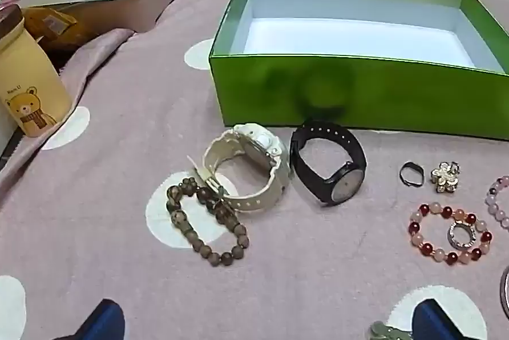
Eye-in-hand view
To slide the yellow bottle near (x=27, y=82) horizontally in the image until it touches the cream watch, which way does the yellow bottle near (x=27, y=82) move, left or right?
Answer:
right
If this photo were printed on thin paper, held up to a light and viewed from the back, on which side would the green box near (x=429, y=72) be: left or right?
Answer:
left
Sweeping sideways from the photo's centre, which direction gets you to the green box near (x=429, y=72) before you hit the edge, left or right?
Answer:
right
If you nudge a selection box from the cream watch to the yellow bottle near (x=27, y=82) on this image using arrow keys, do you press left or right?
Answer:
left
